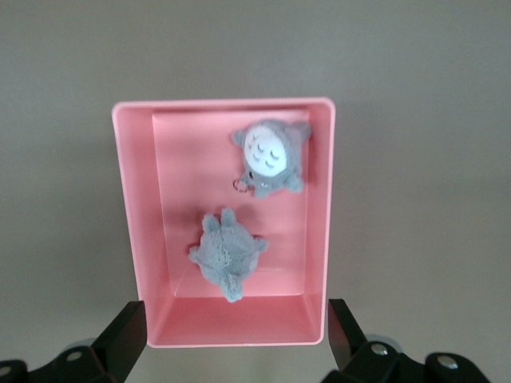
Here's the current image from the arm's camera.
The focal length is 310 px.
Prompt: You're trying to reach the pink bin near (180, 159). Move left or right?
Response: Left, that's it.

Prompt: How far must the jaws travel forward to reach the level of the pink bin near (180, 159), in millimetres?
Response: Approx. 291 millimetres.

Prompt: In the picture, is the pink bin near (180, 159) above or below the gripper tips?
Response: The pink bin near (180, 159) appears above the gripper tips in the picture.

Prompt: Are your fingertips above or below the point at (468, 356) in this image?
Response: In the image, the fingertips are above the point at (468, 356).

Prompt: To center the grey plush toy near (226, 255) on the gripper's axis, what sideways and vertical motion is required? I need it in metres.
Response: The in-plane displacement from the gripper axis to the grey plush toy near (226, 255) amounts to 0.028 metres left and 0.053 metres down.

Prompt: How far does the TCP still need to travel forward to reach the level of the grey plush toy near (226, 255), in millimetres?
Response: The grey plush toy near (226, 255) is 244 millimetres ahead.

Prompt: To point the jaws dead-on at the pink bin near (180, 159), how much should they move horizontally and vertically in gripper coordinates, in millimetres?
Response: Aligning the claw with the pink bin near (180, 159) in the gripper frame takes 98 millimetres left and 74 millimetres up.

